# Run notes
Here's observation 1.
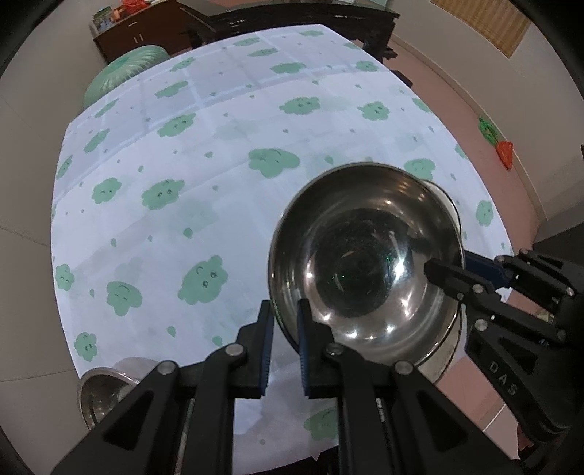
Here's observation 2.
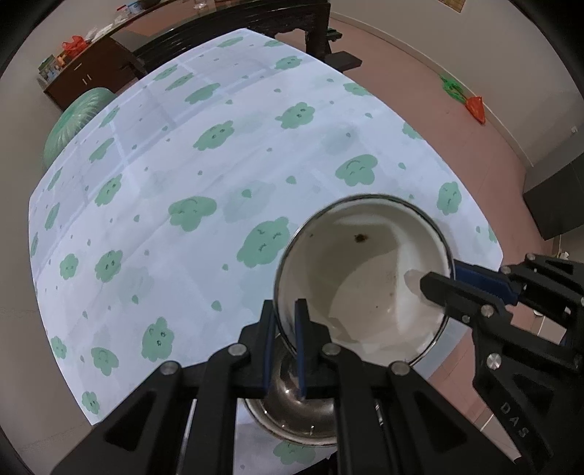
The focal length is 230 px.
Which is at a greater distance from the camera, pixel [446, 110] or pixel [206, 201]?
pixel [446, 110]

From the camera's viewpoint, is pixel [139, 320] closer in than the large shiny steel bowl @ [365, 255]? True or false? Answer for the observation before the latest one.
false

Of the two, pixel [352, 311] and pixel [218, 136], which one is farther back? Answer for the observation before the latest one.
pixel [218, 136]

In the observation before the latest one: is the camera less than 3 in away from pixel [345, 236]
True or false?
false

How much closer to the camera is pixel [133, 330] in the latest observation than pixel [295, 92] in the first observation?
3.0 in

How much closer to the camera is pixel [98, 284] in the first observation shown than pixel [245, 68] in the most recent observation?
3.8 in

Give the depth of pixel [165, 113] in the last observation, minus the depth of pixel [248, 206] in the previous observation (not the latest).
1.8 in

